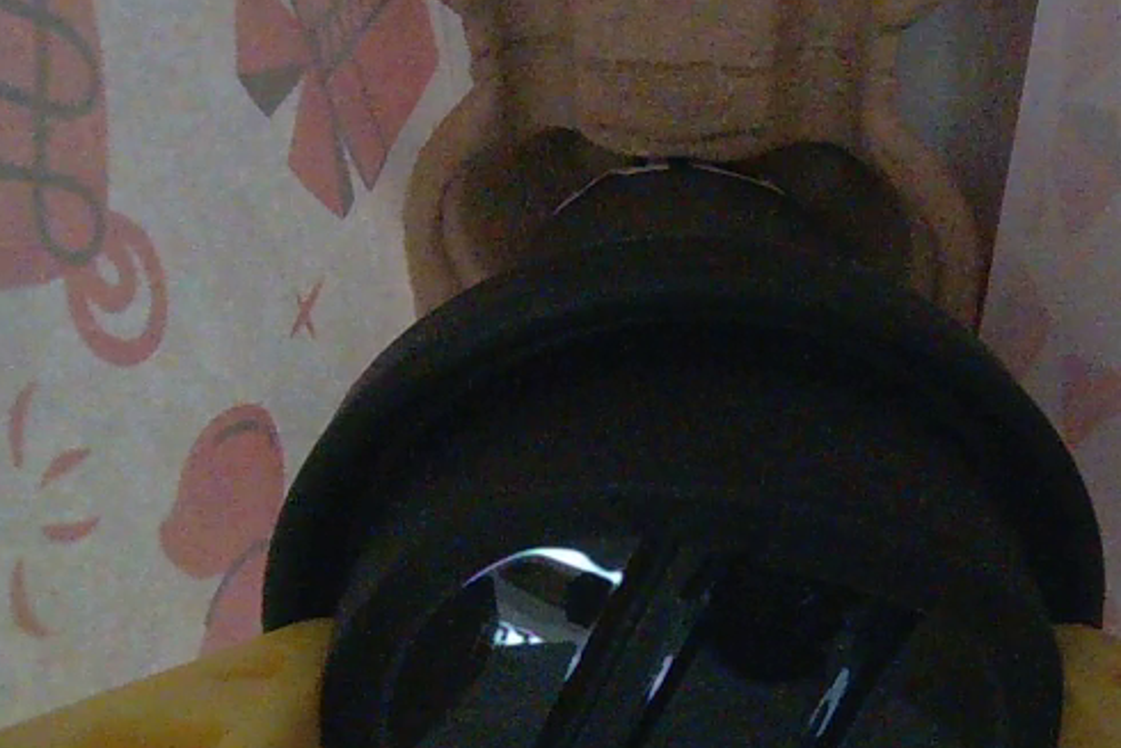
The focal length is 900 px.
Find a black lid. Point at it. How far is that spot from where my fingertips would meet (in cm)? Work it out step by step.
Where the fingertips would meet: at (699, 673), depth: about 9.4 cm
Black lid: at (694, 545), depth: about 6.6 cm
Ahead = object depth - fingertip depth = 6.6 - 9.4 = -2.8 cm
Right of the fingertips: about -0.1 cm
Down from the fingertips: about -2.0 cm
Distance = sqrt(ahead^2 + right^2 + down^2) = sqrt((-2.8)^2 + (-0.1)^2 + (-2.0)^2) = 3.4 cm
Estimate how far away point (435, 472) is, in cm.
7.4
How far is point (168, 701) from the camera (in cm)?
7.4
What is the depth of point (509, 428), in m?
0.07
